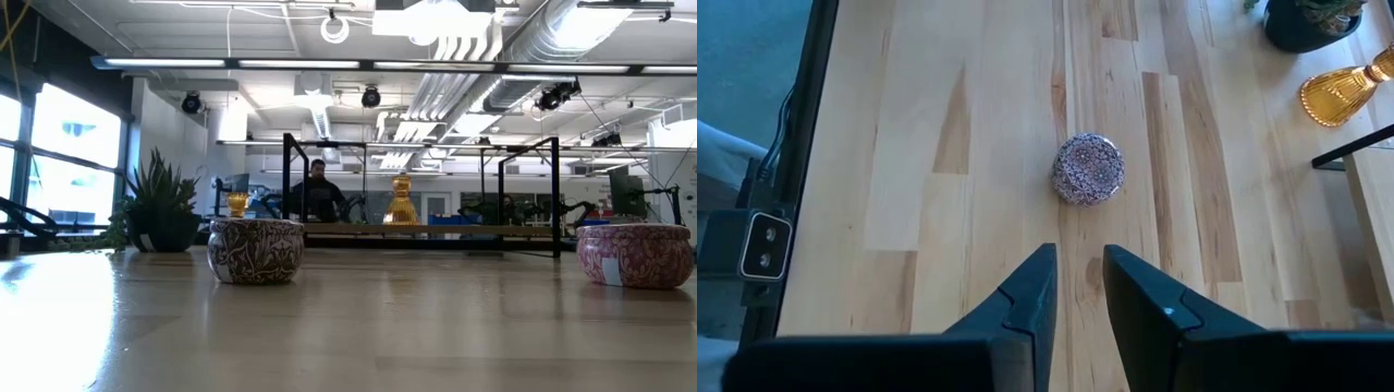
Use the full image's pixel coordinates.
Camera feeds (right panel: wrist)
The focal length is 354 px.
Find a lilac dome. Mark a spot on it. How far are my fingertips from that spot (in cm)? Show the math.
Where the fingertips would meet: pixel (1087, 257), depth: about 10.9 cm
Lilac dome: pixel (1087, 168), depth: about 30.6 cm
Forward = object depth - fingertip depth = 30.6 - 10.9 = 19.7 cm
Right of the fingertips: about 1.9 cm
Down from the fingertips: about -4.3 cm
Total distance = sqrt(forward^2 + right^2 + down^2) = sqrt(19.7^2 + 1.9^2 + (-4.3)^2) = 20.3 cm
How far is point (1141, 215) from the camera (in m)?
0.348
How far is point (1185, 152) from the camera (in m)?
0.377
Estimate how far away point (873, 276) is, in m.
0.286
